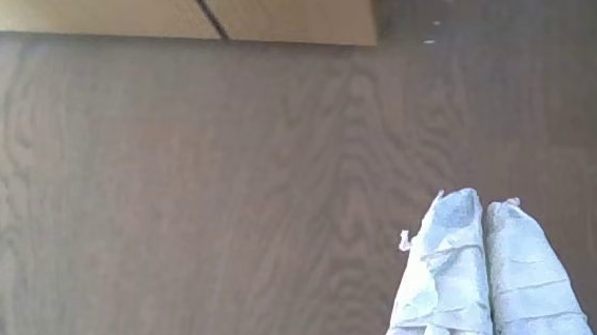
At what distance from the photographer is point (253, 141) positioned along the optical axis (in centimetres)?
73.8

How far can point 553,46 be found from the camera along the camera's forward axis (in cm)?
70.5

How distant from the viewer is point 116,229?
2.432 feet

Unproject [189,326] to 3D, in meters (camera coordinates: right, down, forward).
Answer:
(-0.107, 0.160, 0.700)

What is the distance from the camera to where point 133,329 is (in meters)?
0.71

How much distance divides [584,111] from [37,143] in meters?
0.58

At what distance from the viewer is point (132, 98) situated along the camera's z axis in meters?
0.78

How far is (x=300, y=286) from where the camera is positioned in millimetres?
689

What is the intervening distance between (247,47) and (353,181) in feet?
0.62

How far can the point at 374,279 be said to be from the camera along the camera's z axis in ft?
2.22

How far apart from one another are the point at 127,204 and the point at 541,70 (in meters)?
0.45

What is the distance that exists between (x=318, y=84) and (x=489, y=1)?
20.4 cm

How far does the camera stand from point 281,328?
681 mm

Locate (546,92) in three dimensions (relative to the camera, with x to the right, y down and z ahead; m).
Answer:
(0.259, -0.080, 0.693)

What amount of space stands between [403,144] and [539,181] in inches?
5.68

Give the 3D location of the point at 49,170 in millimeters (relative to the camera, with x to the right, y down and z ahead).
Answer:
(-256, 6, 773)

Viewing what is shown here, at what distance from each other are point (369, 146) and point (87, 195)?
299mm

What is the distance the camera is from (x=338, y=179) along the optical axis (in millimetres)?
710
